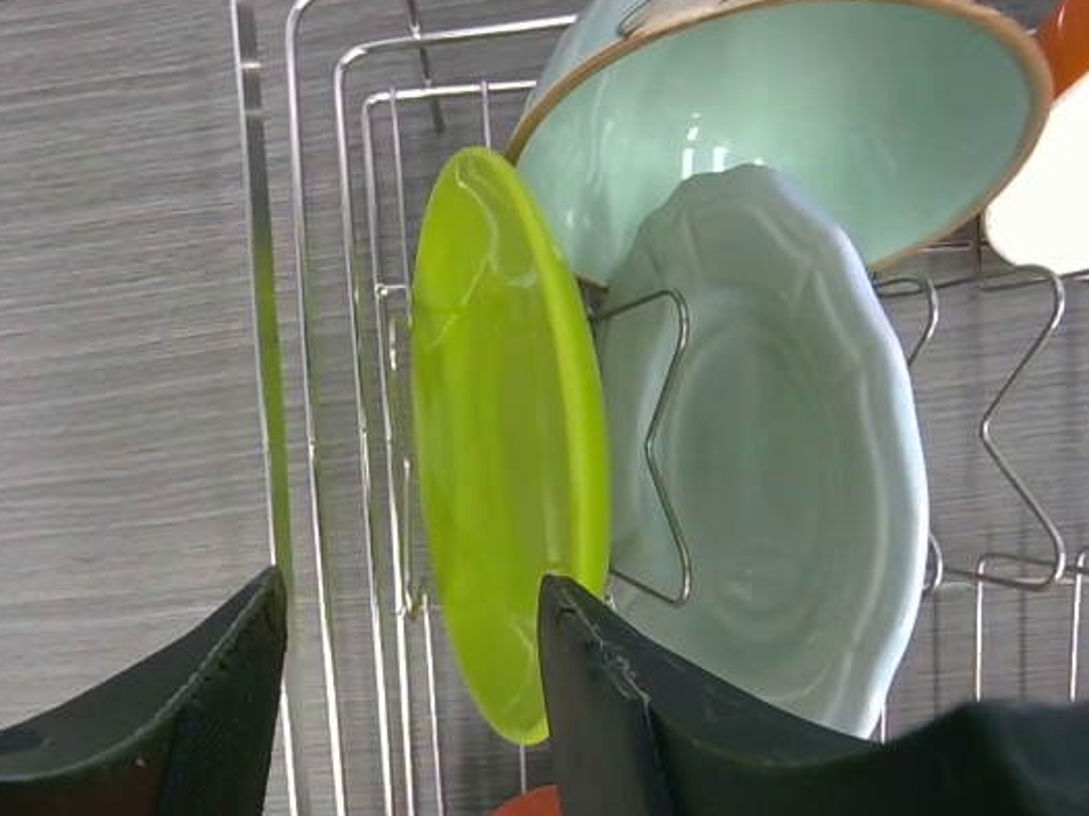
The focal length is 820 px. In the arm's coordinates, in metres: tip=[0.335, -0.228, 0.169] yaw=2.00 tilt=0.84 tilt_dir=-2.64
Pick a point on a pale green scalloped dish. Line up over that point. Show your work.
Pale green scalloped dish: pixel (769, 467)
Going straight down, the gripper lands at: (460, 522)
Offset right in the image ≈ 0.075 m
Offset up in the image ≈ 0.022 m
Image right, in the arm's axes = (cos(yaw), sin(yaw)) = (cos(2.00), sin(2.00)) = (-0.416, 0.909)
Image up, in the arm's axes = (-sin(yaw), cos(yaw)) = (-0.909, -0.416)
Move = offset right × image right + offset up × image up = 0.075 × (-0.416, 0.909) + 0.022 × (-0.909, -0.416) = (-0.051, 0.059) m
Goal = tip + move = (0.335, -0.228) + (-0.051, 0.059) = (0.284, -0.169) m
Distance to move = √((-0.051)² + 0.059²) = 0.078 m
Lined up before moving (within 0.02 m)? 0.078 ≥ 0.02, so no
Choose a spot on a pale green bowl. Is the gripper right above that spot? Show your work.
Pale green bowl: pixel (789, 114)
Going straight down, the gripper lands at: (460, 522)
Offset right in the image ≈ 0.088 m
Offset up in the image ≈ 0.110 m
Image right, in the arm's axes = (cos(yaw), sin(yaw)) = (cos(2.00), sin(2.00)) = (-0.416, 0.909)
Image up, in the arm's axes = (-sin(yaw), cos(yaw)) = (-0.909, -0.416)
Move = offset right × image right + offset up × image up = 0.088 × (-0.416, 0.909) + 0.110 × (-0.909, -0.416) = (-0.137, 0.034) m
Goal = tip + move = (0.335, -0.228) + (-0.137, 0.034) = (0.198, -0.194) m
Distance to move = √((-0.137)² + 0.034²) = 0.141 m
Lined up (within 0.02 m)? 0.141 ≥ 0.02, so no
